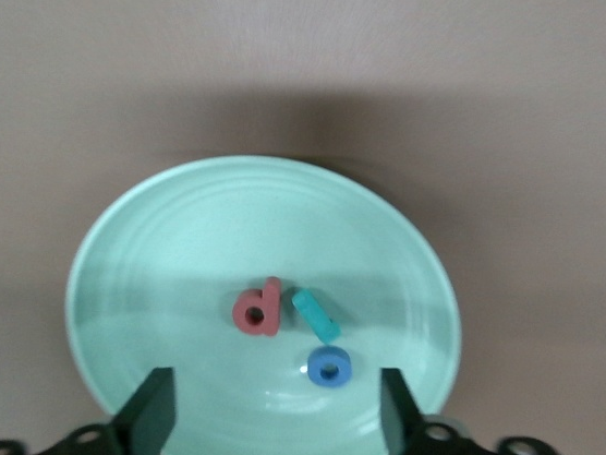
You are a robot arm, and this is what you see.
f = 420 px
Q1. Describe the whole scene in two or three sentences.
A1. A round, pale mint-green plate sits on a plain brownish-grey surface, with three small pieces on it: a reddish one shaped like a letter, a teal stick-like one and a blue ring-shaped one. Two dark gripper fingers reach in from the bottom of the view.

Q2. Identify the one closer to the camera: the spot at (414, 426) or the green plate located at (171, 240). Answer in a sentence.
A2. The spot at (414, 426) and the green plate located at (171, 240) differ in depth, and the closer of them is the spot at (414, 426).

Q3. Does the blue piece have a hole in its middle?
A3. Yes, it does.

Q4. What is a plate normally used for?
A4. Serving or holding food.

